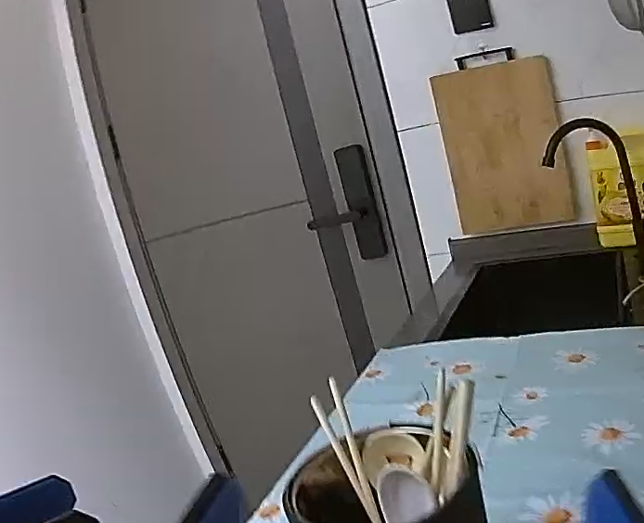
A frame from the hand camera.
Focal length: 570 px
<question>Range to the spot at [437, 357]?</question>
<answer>Depth: 79.0 cm.</answer>
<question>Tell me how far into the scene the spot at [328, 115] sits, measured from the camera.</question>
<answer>Maybe 134.2 cm.</answer>
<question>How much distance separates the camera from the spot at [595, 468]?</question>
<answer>I'd say 44.9 cm.</answer>
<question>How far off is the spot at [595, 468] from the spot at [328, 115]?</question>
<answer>Close to 106.9 cm.</answer>
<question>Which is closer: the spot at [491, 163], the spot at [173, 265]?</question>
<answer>Closer: the spot at [491, 163]</answer>
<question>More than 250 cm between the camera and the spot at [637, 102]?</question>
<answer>no</answer>
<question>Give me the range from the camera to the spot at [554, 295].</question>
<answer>I'd estimate 111.7 cm.</answer>
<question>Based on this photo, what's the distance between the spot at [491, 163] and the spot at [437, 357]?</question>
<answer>About 55.4 cm apart.</answer>
